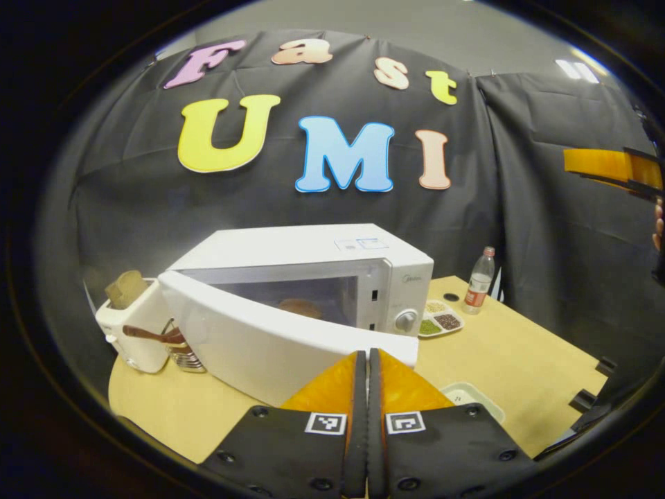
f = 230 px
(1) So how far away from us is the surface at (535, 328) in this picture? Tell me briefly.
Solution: Maybe 429 mm.
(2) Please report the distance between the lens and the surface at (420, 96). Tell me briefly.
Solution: About 766 mm from the camera.
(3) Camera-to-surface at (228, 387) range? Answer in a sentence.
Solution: I'd say 344 mm.
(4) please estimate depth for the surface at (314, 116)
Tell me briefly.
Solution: 675 mm from the camera.
